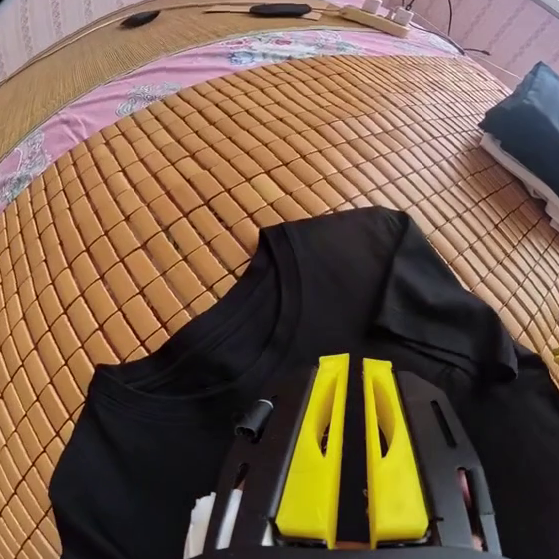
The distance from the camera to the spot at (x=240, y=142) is 32 cm.
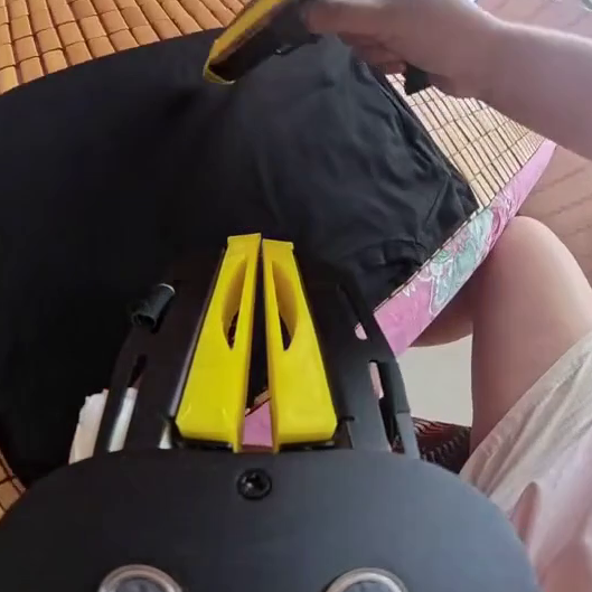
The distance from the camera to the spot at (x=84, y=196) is 18 cm.
